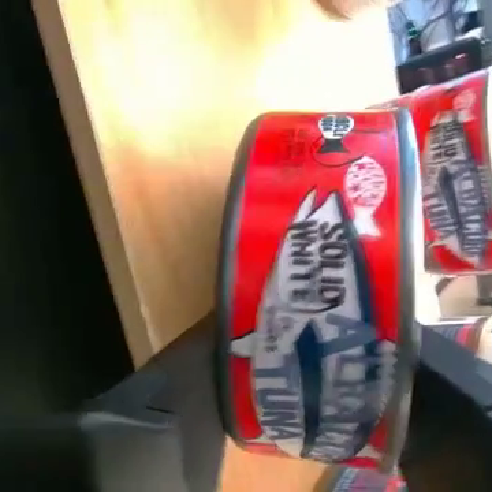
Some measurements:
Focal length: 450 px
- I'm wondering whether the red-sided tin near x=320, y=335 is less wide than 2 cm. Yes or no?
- no
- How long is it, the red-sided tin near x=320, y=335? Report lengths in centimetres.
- approximately 6.9 cm
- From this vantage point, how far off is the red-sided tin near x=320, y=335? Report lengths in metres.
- approximately 0.076 m
